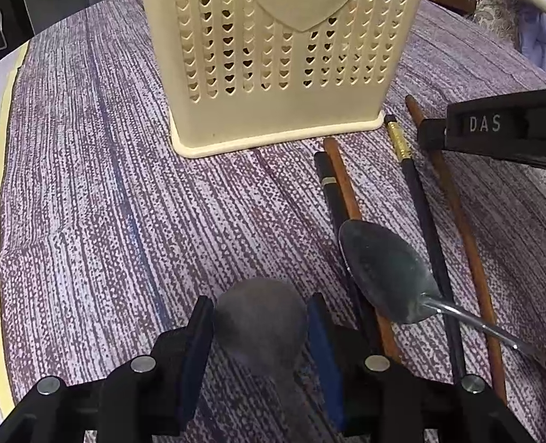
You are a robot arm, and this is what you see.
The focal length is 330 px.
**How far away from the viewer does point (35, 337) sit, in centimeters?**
around 11.2 centimeters

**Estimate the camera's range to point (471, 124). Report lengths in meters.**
around 0.096 meters

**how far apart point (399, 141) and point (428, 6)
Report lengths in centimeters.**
around 37.4 centimeters

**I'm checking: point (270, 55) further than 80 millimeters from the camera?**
yes

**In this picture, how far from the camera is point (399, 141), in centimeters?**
around 18.2 centimeters

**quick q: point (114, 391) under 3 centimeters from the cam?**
no

